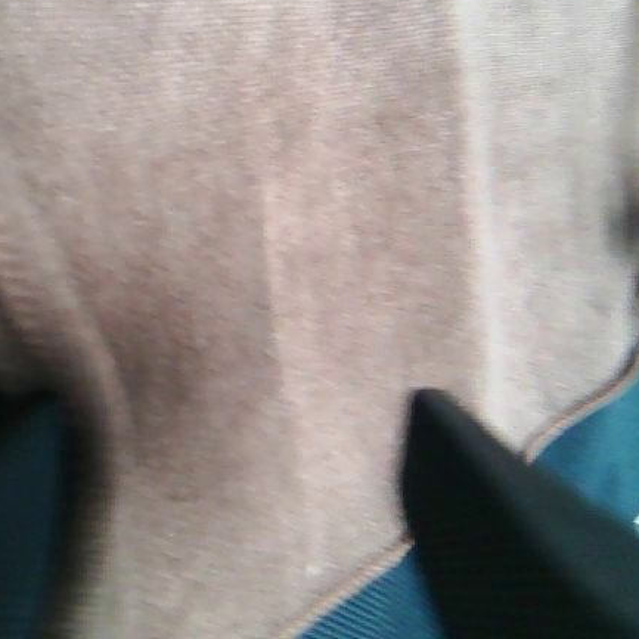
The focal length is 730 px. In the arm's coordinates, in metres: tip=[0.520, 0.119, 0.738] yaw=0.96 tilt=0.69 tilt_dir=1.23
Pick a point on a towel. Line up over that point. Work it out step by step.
Towel: pixel (247, 226)
Spot straight below the gripper: (172, 412)
Offset right in the image ≈ 0.019 m
Offset up in the image ≈ 0.032 m
Image right, in the arm's axes = (cos(yaw), sin(yaw)) = (cos(0.96), sin(0.96)) = (0.574, 0.819)
Image up, in the arm's axes = (-sin(yaw), cos(yaw)) = (-0.819, 0.574)
Move = offset right * image right + offset up * image up = 0.019 * (0.574, 0.819) + 0.032 * (-0.819, 0.574) = (-0.015, 0.034) m
Target = tip + move = (0.520, 0.119) + (-0.015, 0.034) = (0.505, 0.153) m
Length of the move = sqrt((-0.015)^2 + 0.034^2) = 0.037 m
Lined up to begin with (within 0.02 m)? 0.037 >= 0.02, so no
